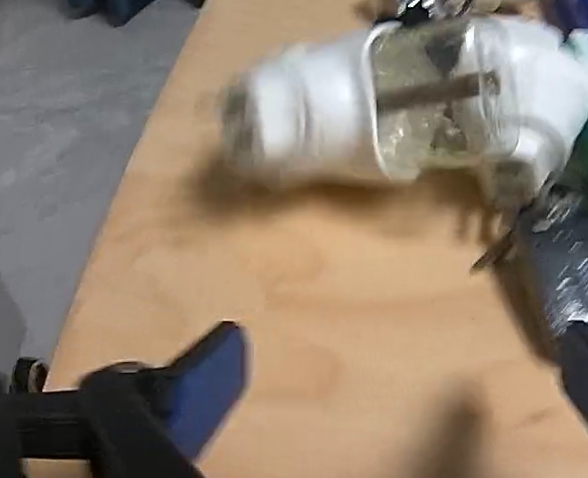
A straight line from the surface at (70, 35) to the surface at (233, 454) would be 0.99 m long.
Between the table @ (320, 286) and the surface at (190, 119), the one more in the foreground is the table @ (320, 286).
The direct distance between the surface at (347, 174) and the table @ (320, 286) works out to 0.04 m.
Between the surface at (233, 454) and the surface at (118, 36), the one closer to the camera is the surface at (233, 454).
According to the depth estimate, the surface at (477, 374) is 0.18 m from the camera.
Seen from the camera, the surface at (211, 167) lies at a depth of 0.24 m.
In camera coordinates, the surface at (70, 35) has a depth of 1.01 m.
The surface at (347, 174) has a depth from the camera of 0.20 m.
